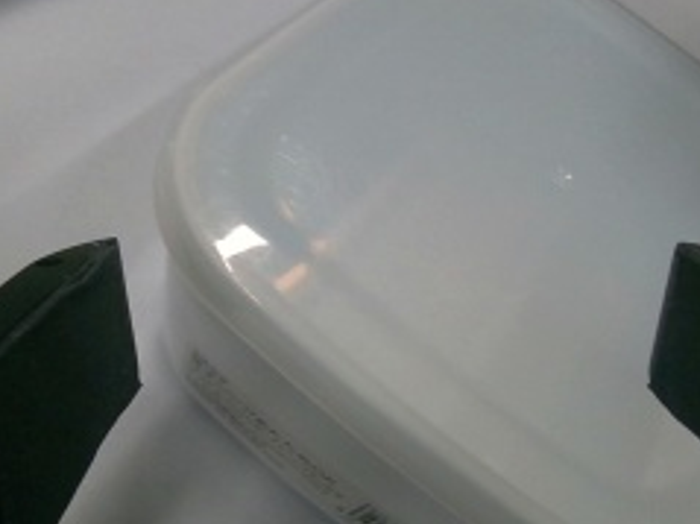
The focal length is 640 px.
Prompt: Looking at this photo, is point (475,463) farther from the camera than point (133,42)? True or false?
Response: False

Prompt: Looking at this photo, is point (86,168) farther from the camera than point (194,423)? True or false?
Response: True

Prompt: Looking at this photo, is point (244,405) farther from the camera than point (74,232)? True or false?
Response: False

